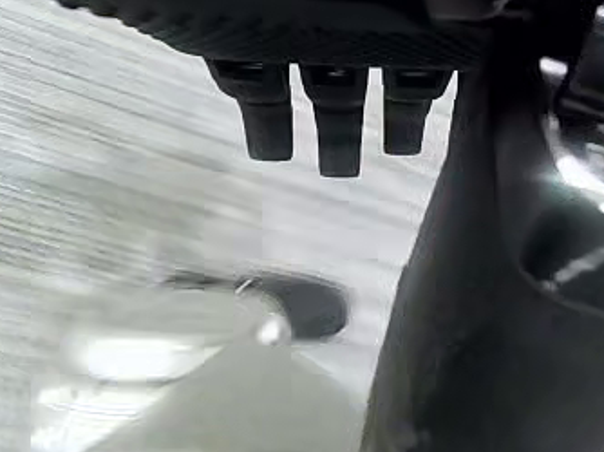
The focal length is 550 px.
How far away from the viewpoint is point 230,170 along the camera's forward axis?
0.611m

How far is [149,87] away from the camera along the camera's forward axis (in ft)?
1.977

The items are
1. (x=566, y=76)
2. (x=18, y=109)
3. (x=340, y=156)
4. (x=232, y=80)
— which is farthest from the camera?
(x=18, y=109)

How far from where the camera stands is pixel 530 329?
0.065m

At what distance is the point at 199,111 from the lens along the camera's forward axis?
607 millimetres

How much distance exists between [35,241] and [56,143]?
97 millimetres

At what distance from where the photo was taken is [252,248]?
612 millimetres

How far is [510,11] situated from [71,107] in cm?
60.0

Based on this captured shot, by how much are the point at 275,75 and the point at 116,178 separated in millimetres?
510

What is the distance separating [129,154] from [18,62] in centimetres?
13.6

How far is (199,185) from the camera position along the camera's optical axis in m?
0.608

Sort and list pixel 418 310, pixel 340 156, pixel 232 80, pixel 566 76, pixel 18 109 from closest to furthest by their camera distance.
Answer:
1. pixel 566 76
2. pixel 418 310
3. pixel 232 80
4. pixel 340 156
5. pixel 18 109

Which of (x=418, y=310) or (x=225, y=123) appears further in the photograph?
(x=225, y=123)

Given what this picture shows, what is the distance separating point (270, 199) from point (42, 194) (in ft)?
0.709

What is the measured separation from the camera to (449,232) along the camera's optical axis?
0.232 feet

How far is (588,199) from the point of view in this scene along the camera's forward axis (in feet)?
0.173

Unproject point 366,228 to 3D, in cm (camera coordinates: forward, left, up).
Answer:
(62.4, -7.3, -0.3)

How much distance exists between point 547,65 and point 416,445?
0.198 feet

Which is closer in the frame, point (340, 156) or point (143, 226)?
point (340, 156)

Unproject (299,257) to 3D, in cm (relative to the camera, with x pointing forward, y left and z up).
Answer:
(61.6, 0.1, -3.3)

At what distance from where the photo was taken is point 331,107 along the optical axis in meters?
0.140

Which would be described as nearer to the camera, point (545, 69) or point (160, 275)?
point (545, 69)

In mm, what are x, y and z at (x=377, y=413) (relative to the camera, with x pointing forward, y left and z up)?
(95, -13, -31)
